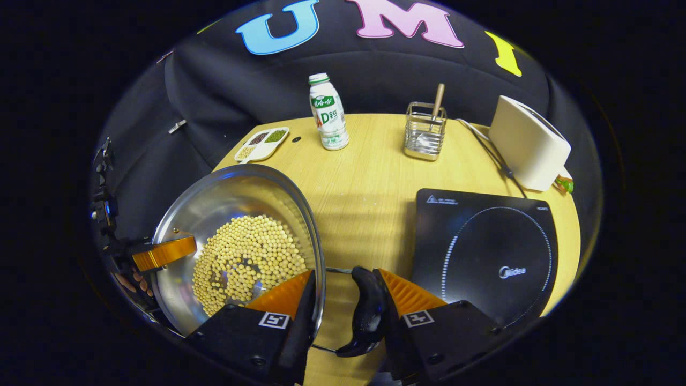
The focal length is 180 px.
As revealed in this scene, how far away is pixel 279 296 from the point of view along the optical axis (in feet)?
0.279

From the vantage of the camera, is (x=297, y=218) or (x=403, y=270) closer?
(x=297, y=218)

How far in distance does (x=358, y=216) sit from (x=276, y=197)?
5.48 inches

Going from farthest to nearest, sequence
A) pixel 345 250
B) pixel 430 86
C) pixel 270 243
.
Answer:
pixel 430 86
pixel 345 250
pixel 270 243

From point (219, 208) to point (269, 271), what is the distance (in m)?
0.123

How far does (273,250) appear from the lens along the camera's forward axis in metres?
0.176

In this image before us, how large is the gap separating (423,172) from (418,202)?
0.127 metres

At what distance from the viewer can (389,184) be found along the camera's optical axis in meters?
0.300

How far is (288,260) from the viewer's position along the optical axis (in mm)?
165

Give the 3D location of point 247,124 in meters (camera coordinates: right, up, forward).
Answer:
(-0.445, 0.386, 0.633)

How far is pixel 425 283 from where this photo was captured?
0.143 m

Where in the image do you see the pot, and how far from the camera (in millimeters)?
[230,198], 192 millimeters

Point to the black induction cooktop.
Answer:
[485, 257]

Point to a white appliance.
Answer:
(528, 145)

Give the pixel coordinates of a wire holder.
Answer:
(425,131)

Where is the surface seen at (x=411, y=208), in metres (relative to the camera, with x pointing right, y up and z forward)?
(0.108, -0.019, 0.260)

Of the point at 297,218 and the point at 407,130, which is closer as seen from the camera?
the point at 297,218

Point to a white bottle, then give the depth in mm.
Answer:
(327, 112), 310 mm

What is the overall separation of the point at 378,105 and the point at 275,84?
0.412 m

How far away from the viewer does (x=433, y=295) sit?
81 mm

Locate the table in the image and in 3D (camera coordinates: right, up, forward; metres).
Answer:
(375, 177), at (0.060, 0.044, 0.317)

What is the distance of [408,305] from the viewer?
7.5 cm

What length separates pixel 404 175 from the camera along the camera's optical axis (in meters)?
0.308
